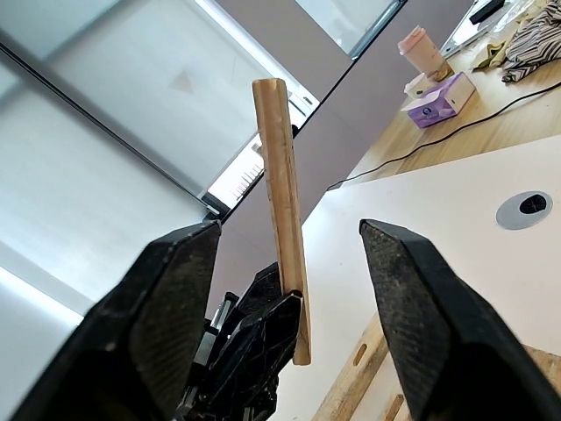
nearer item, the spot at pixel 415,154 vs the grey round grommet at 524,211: the grey round grommet at 524,211
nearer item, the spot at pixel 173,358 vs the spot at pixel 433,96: the spot at pixel 173,358
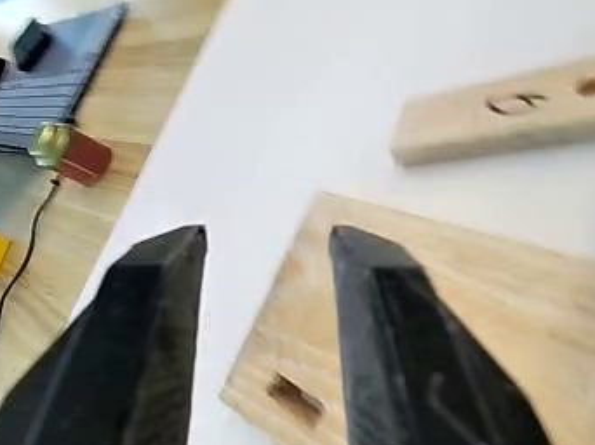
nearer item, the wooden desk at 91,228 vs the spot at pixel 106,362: the spot at pixel 106,362
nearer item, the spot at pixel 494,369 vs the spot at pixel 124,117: the spot at pixel 494,369
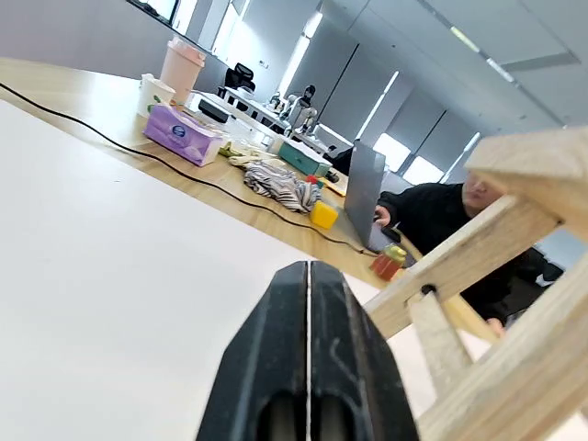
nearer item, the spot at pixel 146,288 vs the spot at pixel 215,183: the spot at pixel 146,288
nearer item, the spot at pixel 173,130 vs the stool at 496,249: the stool at 496,249
